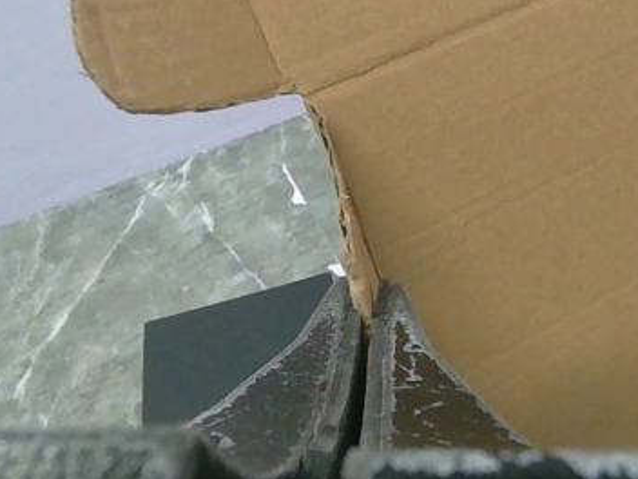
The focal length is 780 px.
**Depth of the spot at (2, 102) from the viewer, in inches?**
20.2 in, roughly.

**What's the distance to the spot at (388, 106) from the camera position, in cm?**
It's roughly 16.9 cm from the lens.

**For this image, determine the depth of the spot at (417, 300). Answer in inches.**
7.1 in.

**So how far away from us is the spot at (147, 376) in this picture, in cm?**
Maybe 39.1 cm.

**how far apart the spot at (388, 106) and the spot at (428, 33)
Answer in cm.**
Estimated: 1.8 cm.

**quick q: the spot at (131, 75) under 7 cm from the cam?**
No.

